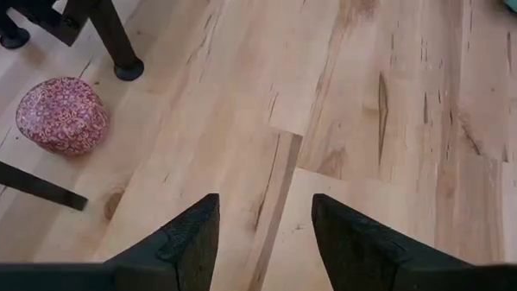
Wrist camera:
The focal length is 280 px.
Which gripper-frame move puts the fingers right at the small round pink patterned tin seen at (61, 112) in mm?
Answer: left 153 mm / up 15 mm / forward 120 mm
